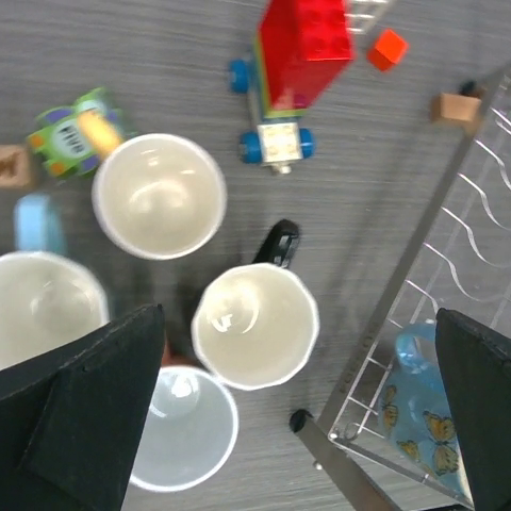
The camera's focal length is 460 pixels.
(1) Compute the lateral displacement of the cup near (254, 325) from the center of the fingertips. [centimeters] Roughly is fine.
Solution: Left: 3 centimeters
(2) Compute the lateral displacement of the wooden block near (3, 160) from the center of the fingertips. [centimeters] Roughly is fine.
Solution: Left: 22 centimeters
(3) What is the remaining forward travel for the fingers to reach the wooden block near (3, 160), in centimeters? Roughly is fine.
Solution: About 19 centimeters
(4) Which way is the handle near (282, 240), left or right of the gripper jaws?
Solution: Left
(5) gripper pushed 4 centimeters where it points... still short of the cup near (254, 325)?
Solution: Yes
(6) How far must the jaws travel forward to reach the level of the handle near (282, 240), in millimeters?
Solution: About 136 millimeters
